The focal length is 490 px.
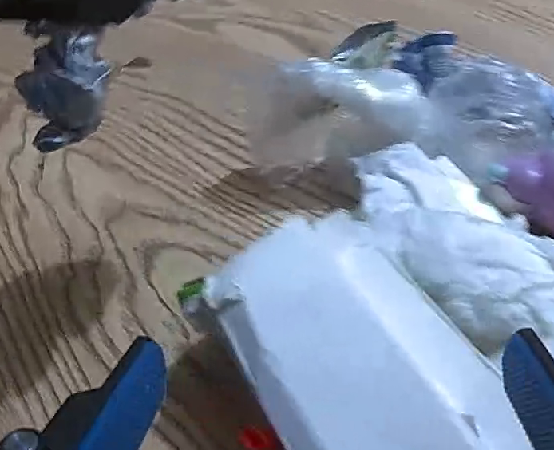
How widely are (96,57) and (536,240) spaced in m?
0.152

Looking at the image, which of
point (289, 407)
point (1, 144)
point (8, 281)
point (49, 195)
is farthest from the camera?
point (1, 144)

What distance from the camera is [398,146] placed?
0.632 feet

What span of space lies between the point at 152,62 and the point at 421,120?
19.2cm

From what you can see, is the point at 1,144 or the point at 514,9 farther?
the point at 514,9

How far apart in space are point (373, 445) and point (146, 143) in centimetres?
20.2

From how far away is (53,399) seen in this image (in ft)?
0.571

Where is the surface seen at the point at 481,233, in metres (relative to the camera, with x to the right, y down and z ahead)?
(0.067, 0.003, 0.152)

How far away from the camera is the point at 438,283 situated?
0.152 m

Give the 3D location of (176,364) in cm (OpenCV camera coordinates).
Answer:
(-3.9, 5.3, 17.9)

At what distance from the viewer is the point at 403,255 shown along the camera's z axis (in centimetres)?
15.9

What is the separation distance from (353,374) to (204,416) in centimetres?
7.6

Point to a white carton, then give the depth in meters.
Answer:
(374,409), 0.108 meters

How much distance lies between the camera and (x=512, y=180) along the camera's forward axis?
0.577 ft

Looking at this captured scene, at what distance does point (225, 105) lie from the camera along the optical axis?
267mm

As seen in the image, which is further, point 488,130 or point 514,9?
point 514,9

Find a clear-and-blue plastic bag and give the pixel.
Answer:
[414,90]

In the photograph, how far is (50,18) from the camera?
11.3 cm

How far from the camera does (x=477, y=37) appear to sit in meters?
0.288
